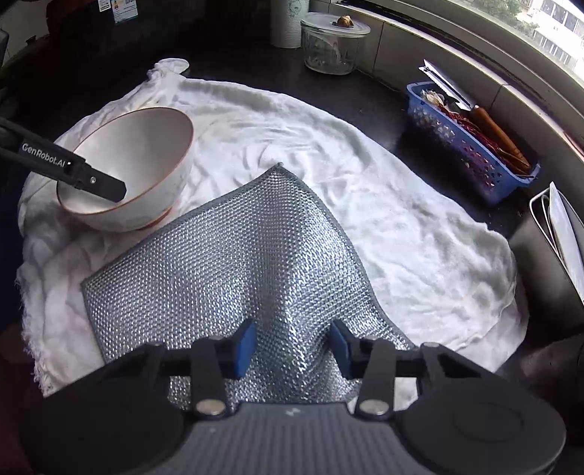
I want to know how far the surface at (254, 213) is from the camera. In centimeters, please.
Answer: Around 21.0 cm.
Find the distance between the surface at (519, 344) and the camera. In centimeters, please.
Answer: Its depth is about 15.9 cm.
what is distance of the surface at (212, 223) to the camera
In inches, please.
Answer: It's about 8.1 in away.
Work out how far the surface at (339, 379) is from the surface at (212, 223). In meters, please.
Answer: Roughly 0.140 m in a straight line.
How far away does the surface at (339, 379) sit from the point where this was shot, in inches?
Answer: Roughly 5.6 in.
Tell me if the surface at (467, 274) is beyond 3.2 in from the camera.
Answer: Yes
